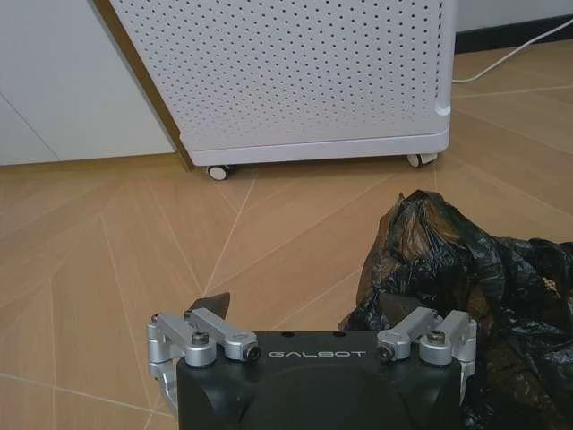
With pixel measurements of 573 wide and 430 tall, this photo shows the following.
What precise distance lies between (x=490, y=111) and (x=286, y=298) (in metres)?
0.634

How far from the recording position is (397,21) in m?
0.513

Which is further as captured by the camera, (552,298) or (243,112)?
(243,112)

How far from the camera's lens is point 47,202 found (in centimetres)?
101.8

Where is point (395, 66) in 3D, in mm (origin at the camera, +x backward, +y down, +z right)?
(-563, -250, 175)

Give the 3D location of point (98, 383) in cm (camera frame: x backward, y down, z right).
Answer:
(-58.2, 26.8, -31.2)

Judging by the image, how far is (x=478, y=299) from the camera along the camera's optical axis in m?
0.266

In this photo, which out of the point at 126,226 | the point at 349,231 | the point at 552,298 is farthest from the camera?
the point at 126,226

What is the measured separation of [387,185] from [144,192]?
2.012 feet

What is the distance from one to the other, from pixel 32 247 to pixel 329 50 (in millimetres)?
852

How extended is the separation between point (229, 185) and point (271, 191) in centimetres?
11.7

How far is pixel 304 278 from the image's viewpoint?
2.026ft

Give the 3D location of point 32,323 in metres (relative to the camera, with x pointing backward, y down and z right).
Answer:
(-0.713, 0.206, -0.514)

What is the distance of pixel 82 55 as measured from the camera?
72.4cm

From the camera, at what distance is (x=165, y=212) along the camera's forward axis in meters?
0.844

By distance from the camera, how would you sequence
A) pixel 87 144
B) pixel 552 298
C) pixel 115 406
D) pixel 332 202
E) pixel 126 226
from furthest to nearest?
1. pixel 87 144
2. pixel 126 226
3. pixel 332 202
4. pixel 115 406
5. pixel 552 298

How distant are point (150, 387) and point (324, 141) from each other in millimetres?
532

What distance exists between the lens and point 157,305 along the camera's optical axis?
661 millimetres

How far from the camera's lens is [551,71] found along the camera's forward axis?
2.754 feet

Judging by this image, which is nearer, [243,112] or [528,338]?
[528,338]

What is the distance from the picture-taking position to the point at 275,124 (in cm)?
69.9

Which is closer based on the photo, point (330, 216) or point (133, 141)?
point (330, 216)

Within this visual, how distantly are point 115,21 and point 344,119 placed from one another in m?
0.479
